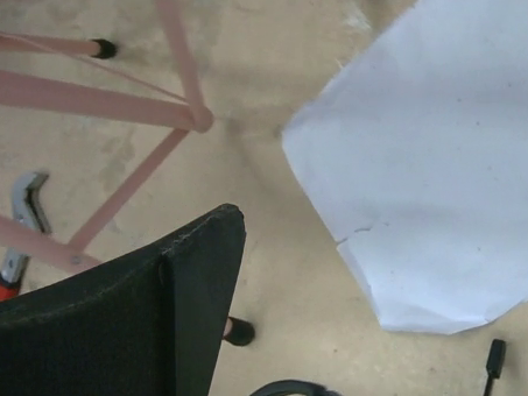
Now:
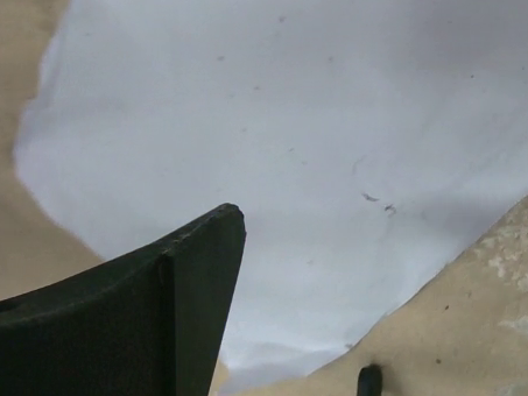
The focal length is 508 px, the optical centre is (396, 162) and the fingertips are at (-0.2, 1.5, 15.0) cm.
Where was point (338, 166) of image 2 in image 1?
[518, 185]
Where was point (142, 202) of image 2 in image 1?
[366, 182]
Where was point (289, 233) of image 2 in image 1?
[467, 226]
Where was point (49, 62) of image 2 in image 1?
[337, 79]
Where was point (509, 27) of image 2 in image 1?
out of view
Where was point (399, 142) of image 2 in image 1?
out of view
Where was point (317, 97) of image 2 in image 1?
[517, 136]
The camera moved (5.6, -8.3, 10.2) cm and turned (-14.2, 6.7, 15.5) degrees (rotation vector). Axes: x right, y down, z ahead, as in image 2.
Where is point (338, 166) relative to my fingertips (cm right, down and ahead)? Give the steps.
Match in image 1: (518, 185)
Lens distortion: small
Without the rotation = (518, 185) rotated by (14.2, -6.7, -15.5) degrees = (444, 34)
Disparity in y = 34 - 166 = -132 px
Pixels from centre = 34 - 162 = -128 px
Depth = (focal length · move down - pixels from centre · move ahead) / disparity = (508 · (-8.3) - (-128) · 10.2) / (-132) = (-4216.4 - (-1305.6)) / (-132) = -2910.8 / (-132) = 22.1 cm
Right of the camera = (x - centre x) · depth / focal length = (338 - 396) · 22.1 / 508 = -2.5 cm
Down from the camera = (y - centre y) · depth / focal length = (166 - 162) · 22.1 / 508 = 0.2 cm
From the fingertips = (right, down, depth) - fingertips = (-2.5, 0.2, 22.1) - (-0.2, 1.5, 15.0) = (-2.3, -1.3, 7.1) cm
Would closing now pinch that exact spot? no
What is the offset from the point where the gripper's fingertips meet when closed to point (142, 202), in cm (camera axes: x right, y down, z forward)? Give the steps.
Match in image 1: (366, 182)
Lens distortion: small
Without the rotation = (366, 182) rotated by (14.2, -6.7, -15.5) degrees = (294, 71)
Disparity in x = 294 - 142 = 152 px
Pixels from centre = 294 - 396 = -102 px
Depth = (focal length · move right - pixels from centre · move ahead) / disparity = (508 · 5.6 - (-102) · 10.2) / 152 = (2844.8 - (-1040.4)) / 152 = 3885.2 / 152 = 25.6 cm
Right of the camera ≈ -13.0 cm
Down from the camera ≈ 2.0 cm
From the fingertips = (right, down, depth) - fingertips = (-13.0, 2.0, 25.6) - (-0.2, 1.5, 15.0) = (-12.8, 0.5, 10.6) cm
Would closing now pinch that exact spot? no
